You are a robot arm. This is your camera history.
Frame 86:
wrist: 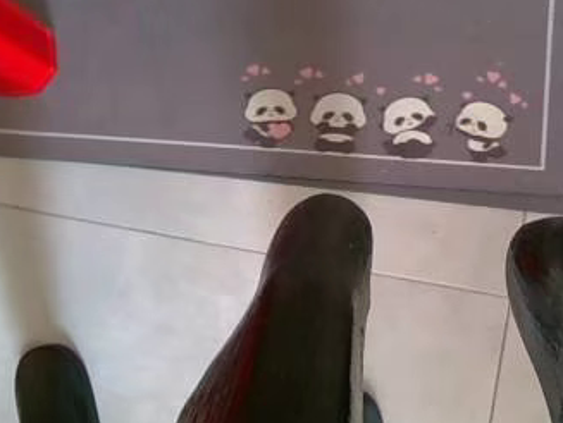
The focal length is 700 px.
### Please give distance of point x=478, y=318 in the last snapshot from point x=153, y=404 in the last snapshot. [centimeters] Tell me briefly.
Around 31.3 cm, point to point.

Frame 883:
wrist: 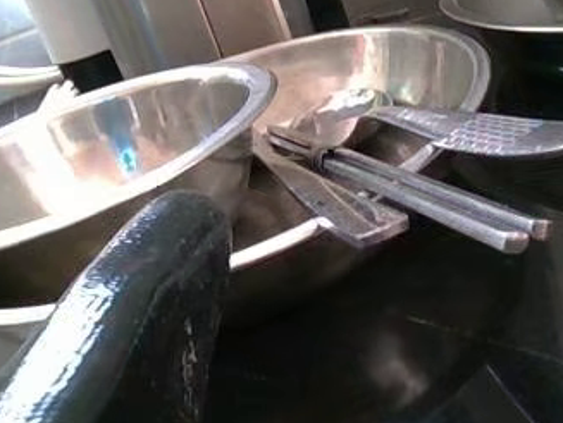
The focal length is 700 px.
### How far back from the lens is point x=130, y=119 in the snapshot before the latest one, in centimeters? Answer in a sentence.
It's about 69.4 cm away.

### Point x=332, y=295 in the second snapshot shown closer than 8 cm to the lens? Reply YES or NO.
NO

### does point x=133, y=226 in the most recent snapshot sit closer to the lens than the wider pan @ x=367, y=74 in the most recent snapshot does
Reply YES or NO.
YES

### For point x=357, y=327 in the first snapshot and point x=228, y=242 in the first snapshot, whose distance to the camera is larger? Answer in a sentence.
Point x=228, y=242 in the first snapshot is further.

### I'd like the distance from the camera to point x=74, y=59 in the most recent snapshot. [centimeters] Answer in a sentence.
It's 44.9 cm away.

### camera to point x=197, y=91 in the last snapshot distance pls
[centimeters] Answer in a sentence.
That's 24.1 cm.

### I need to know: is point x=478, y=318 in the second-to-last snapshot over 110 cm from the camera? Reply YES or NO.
NO

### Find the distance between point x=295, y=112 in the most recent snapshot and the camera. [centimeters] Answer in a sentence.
Point x=295, y=112 in the most recent snapshot sits about 27.1 cm away.

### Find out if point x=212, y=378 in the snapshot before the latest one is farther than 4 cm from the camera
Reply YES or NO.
YES

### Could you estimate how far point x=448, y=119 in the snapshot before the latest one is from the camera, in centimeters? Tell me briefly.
63.3 cm from the camera.

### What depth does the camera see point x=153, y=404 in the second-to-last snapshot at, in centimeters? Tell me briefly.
About 67.3 cm.

